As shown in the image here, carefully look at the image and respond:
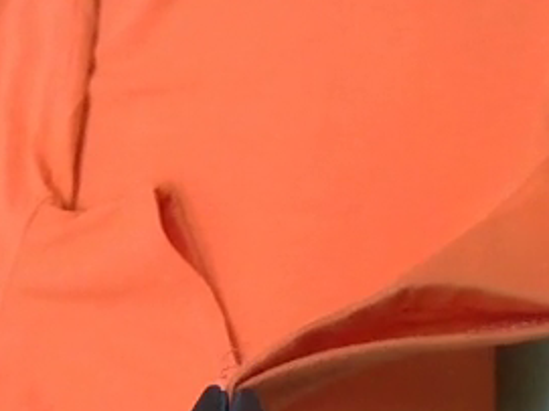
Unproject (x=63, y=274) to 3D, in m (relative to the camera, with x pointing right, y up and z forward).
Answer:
(-0.106, -0.035, 0.394)

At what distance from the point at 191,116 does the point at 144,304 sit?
0.303 feet

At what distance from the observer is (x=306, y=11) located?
1.200 ft

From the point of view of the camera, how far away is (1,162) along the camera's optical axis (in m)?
0.432

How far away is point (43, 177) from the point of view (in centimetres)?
41.3

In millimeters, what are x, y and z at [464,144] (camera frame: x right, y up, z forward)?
(75, 23, 319)

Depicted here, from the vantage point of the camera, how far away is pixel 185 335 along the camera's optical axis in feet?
1.178

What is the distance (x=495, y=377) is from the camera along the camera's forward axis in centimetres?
29.5

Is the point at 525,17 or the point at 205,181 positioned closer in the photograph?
the point at 525,17

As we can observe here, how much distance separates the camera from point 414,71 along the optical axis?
336 millimetres

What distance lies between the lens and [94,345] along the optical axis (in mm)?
381

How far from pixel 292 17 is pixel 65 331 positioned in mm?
185

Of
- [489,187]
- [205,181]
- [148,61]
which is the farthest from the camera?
[148,61]

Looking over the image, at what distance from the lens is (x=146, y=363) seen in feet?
1.203

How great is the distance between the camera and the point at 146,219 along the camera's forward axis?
1.248ft

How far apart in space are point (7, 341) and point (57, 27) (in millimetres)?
168

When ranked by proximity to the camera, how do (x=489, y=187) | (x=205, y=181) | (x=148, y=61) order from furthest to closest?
(x=148, y=61) > (x=205, y=181) > (x=489, y=187)

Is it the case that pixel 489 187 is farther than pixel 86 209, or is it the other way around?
pixel 86 209

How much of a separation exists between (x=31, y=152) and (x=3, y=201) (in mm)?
32

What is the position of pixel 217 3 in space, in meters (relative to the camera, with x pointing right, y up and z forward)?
(-0.027, 0.095, 0.391)

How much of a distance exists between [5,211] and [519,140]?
0.266 metres

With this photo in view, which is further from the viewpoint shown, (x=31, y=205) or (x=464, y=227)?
(x=31, y=205)

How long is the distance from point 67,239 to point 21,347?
0.061m
